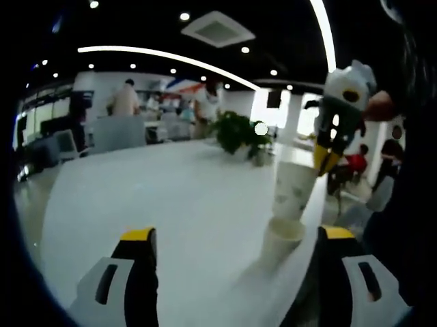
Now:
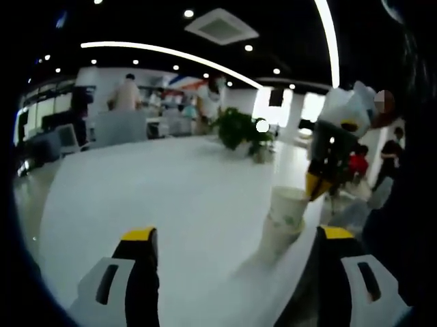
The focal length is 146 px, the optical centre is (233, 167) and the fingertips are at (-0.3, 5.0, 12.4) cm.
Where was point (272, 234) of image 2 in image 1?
[273, 242]
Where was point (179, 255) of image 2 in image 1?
[179, 259]
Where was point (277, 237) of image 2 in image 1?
[278, 243]
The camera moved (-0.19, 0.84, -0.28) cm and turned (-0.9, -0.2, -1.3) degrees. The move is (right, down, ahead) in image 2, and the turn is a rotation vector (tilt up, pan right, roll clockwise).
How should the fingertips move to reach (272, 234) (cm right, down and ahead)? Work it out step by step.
Match in image 1: (273, 242)
Lens distortion: too large to triangulate
Depth by eye ≈ 21.9 cm
Right of the camera ≈ 6.6 cm
Down from the camera ≈ 11.2 cm
From the fingertips = (right, down, depth) - fingertips = (6.6, 11.2, 21.9) - (-0.3, 5.0, 12.4) = (6.9, 6.2, 9.5) cm
Would the fingertips close on that exact spot? no
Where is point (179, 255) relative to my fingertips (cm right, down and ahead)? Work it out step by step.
Match in image 1: (179, 259)
Lens distortion: too large to triangulate
Depth by eye ≈ 23.7 cm
Right of the camera ≈ -10.8 cm
Down from the camera ≈ 17.4 cm
From the fingertips = (right, down, depth) - fingertips = (-10.8, 17.4, 23.7) - (-0.3, 5.0, 12.4) = (-10.5, 12.4, 11.3) cm
Would the fingertips close on that exact spot? no
